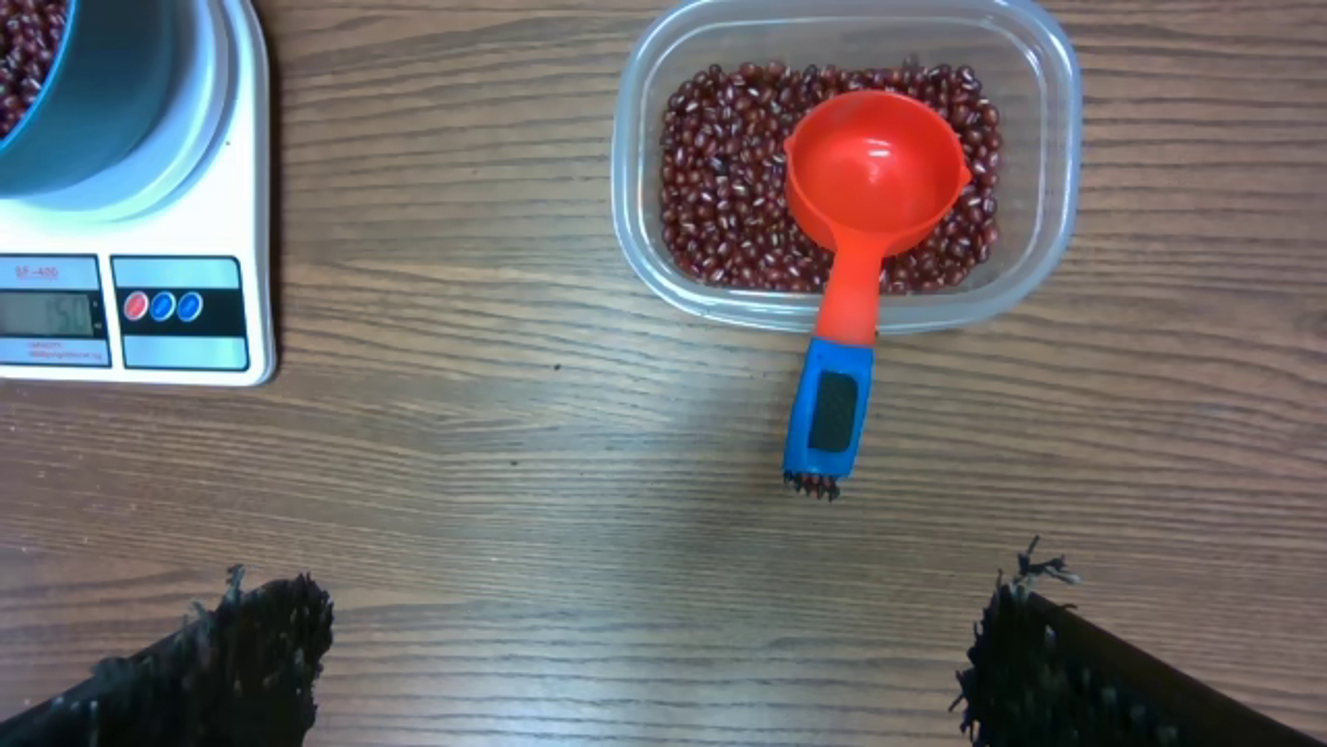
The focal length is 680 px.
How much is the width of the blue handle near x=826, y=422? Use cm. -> Somewhere near 2 centimeters.
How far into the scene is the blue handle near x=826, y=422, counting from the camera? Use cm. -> Depth: 22 centimeters.
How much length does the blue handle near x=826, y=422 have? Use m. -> Probably 0.04 meters.
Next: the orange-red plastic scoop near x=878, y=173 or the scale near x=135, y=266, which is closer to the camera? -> Looks like the orange-red plastic scoop.
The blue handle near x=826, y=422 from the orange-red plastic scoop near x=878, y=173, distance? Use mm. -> Best guess: 114 millimeters.
